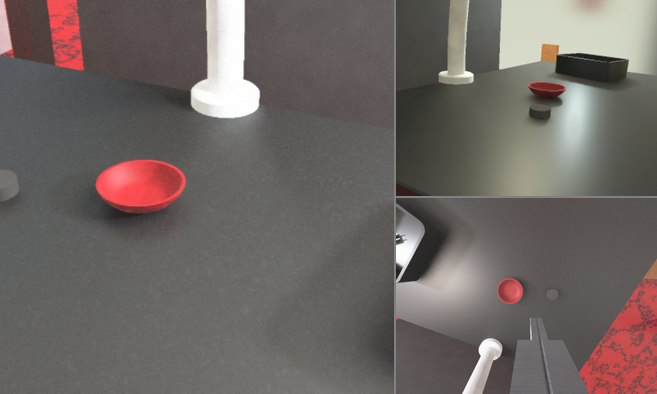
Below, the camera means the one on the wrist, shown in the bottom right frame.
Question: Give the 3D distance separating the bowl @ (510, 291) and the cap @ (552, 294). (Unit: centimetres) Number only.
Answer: 15.2

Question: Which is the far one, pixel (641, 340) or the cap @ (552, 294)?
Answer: pixel (641, 340)

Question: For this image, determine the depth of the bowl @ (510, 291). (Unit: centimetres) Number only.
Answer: 39.8

